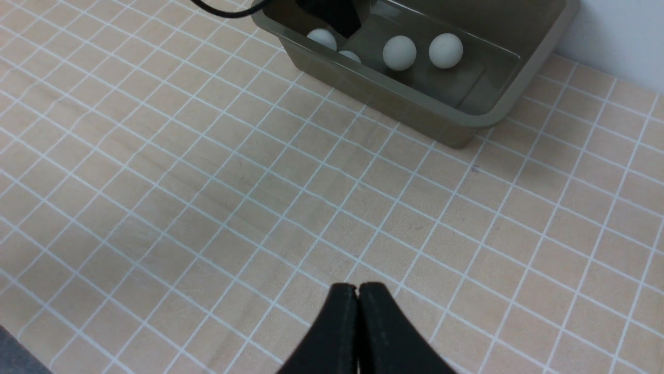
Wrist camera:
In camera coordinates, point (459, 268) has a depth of 459 millimeters.
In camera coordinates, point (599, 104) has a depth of 546 millimeters.
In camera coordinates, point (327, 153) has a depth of 531 millimeters.
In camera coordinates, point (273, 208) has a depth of 502 millimeters.
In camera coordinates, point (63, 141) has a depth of 559 millimeters.
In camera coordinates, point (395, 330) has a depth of 90 millimeters.
